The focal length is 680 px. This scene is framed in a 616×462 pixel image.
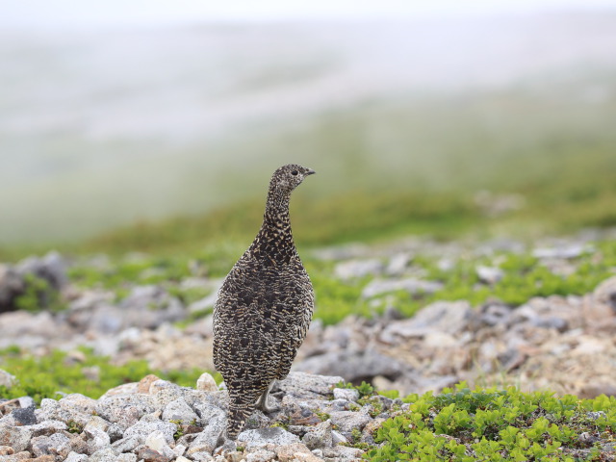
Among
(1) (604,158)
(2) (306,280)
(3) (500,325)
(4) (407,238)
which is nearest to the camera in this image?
(2) (306,280)

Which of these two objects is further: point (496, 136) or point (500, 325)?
point (496, 136)

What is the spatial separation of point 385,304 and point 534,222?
87.9 feet

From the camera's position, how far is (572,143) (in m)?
67.9

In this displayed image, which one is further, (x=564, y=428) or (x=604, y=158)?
(x=604, y=158)

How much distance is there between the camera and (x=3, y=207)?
58.7 meters

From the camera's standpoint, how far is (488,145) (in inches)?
2790

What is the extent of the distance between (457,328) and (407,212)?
33.5 meters

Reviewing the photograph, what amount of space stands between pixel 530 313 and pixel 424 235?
2513 cm

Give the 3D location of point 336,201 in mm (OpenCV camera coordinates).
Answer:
(2266, -2343, 54094)

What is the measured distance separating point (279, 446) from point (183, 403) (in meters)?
1.61

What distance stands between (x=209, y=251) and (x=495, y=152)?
5270cm

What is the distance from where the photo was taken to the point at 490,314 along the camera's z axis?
14039mm

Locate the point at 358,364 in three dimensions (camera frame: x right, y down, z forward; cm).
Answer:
(88, 231, 1176)

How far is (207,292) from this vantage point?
1820cm

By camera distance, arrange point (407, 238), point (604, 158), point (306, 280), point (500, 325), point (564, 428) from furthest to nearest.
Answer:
point (604, 158), point (407, 238), point (500, 325), point (306, 280), point (564, 428)

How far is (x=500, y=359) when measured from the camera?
487 inches

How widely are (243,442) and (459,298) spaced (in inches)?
351

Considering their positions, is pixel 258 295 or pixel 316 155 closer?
pixel 258 295

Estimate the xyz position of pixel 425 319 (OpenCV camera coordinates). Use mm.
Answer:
(2514, 1878, 14453)

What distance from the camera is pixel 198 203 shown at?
188 ft

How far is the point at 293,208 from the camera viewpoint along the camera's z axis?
177ft

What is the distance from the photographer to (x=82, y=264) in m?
29.5
